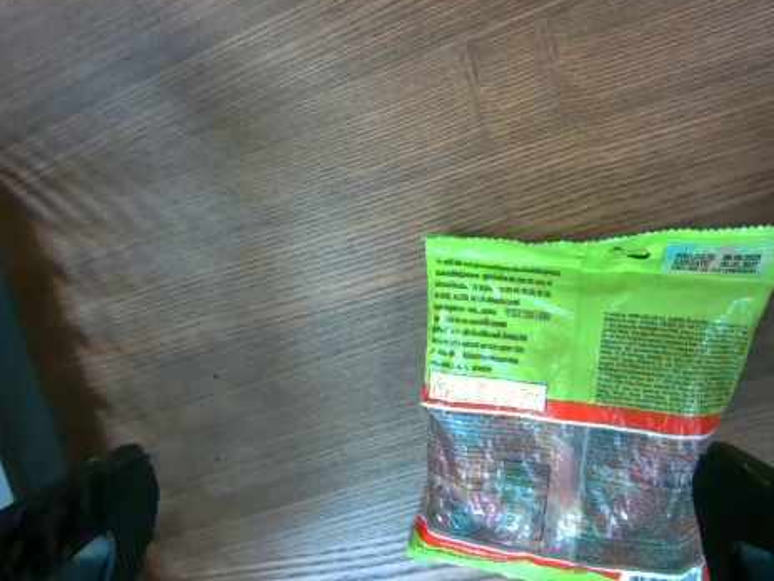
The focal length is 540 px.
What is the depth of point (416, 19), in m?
0.24
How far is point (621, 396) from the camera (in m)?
0.22
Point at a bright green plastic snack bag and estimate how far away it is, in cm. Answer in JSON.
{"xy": [591, 333], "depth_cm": 22.1}
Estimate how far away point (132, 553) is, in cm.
8.9
